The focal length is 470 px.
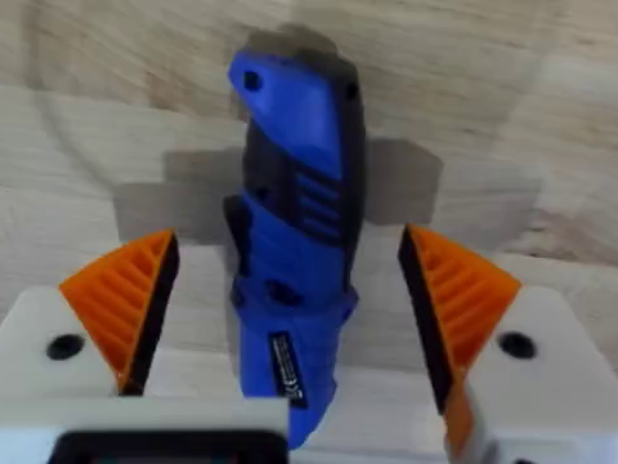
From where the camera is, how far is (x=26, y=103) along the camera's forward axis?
18.0cm

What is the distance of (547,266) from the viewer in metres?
0.24

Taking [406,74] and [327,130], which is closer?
[327,130]

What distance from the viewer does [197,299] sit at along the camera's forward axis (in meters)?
0.24

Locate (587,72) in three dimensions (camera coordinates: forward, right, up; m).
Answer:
(0.191, 0.109, 0.062)

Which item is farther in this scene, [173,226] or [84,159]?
[173,226]

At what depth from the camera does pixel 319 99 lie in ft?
0.50

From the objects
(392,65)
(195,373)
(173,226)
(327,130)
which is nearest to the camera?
(327,130)

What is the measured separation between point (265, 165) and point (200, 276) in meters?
0.09

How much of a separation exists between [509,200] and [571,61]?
0.203 ft

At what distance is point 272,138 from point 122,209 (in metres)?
0.09

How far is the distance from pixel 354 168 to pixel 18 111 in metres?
0.14

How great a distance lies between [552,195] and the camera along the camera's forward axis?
220 mm

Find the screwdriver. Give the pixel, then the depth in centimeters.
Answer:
(299, 142), 15.9 centimeters

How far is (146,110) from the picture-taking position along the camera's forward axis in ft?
0.61

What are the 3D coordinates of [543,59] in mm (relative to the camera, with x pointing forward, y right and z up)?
(186, 90, 66)

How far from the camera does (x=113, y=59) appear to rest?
174mm

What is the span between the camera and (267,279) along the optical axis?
18.8 centimetres
